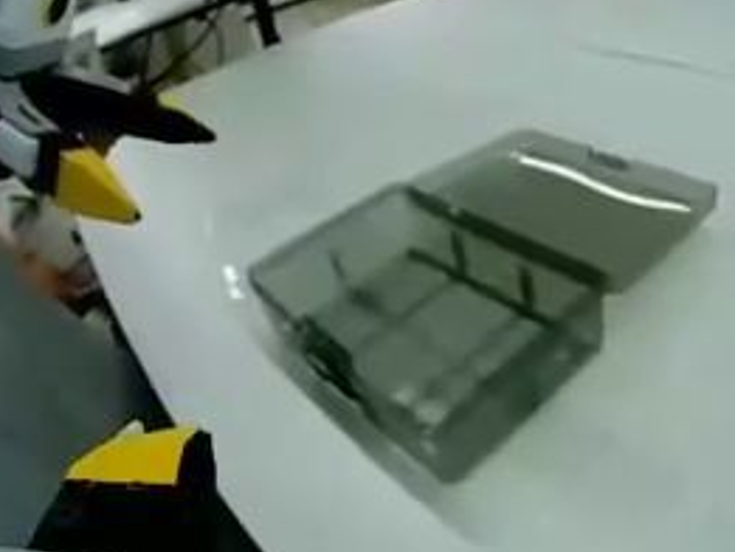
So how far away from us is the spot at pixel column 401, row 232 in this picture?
The z-distance from the camera to the spot at pixel column 401, row 232 is 382 millimeters.

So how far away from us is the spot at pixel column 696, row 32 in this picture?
The z-distance from the camera to the spot at pixel column 696, row 32 is 597 millimeters.

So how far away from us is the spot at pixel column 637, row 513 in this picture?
The z-distance from the camera to the spot at pixel column 637, row 513 is 209 millimeters.

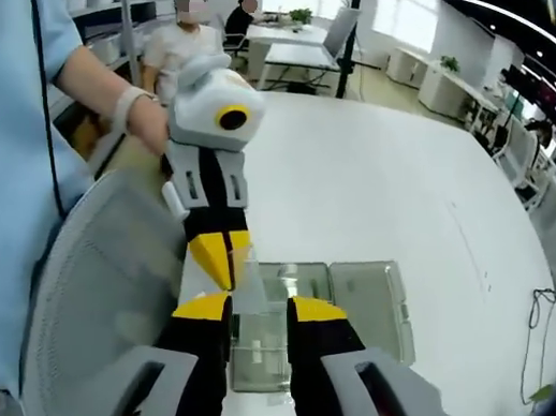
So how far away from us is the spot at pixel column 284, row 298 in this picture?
The z-distance from the camera to the spot at pixel column 284, row 298 is 290 millimeters.

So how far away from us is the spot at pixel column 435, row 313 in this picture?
The z-distance from the camera to the spot at pixel column 435, row 313 is 280 millimeters.

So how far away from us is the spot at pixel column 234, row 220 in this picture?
The z-distance from the camera to the spot at pixel column 234, row 220 is 188 millimeters.

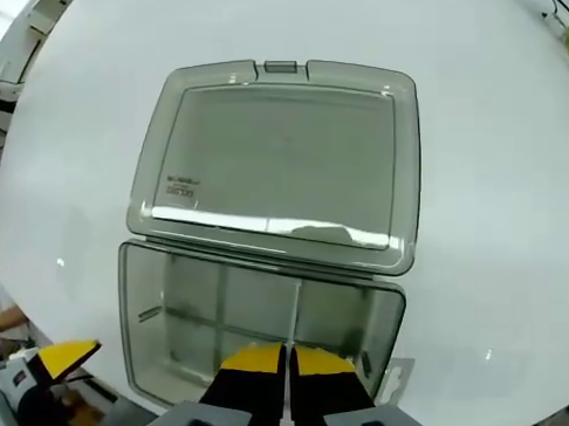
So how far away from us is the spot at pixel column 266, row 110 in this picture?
The z-distance from the camera to the spot at pixel column 266, row 110 is 137 millimeters.

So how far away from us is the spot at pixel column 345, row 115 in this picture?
The z-distance from the camera to the spot at pixel column 345, row 115 is 129 millimeters.

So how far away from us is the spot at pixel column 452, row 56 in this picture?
The z-distance from the camera to the spot at pixel column 452, row 56 is 142 millimeters.

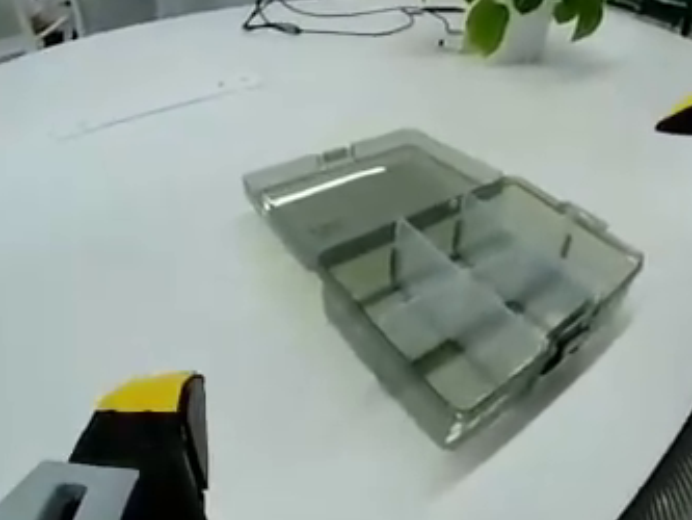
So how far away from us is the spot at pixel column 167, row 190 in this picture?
The z-distance from the camera to the spot at pixel column 167, row 190 is 357 millimeters.

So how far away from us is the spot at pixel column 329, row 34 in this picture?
The z-distance from the camera to the spot at pixel column 329, row 34 is 741 millimeters.

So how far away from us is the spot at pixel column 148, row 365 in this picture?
The z-distance from the camera to the spot at pixel column 148, row 365 is 231 millimeters.

